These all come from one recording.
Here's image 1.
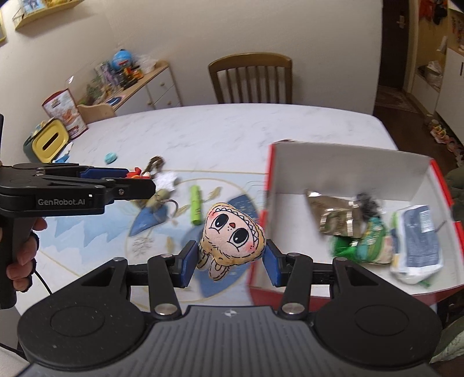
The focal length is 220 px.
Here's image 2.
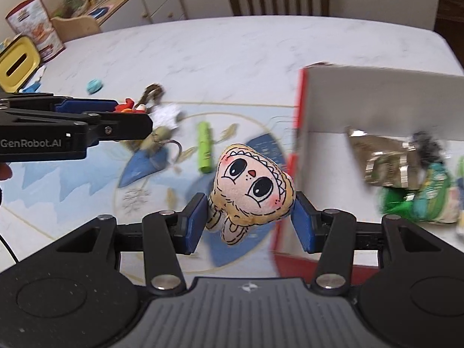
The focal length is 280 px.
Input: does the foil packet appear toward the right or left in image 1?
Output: right
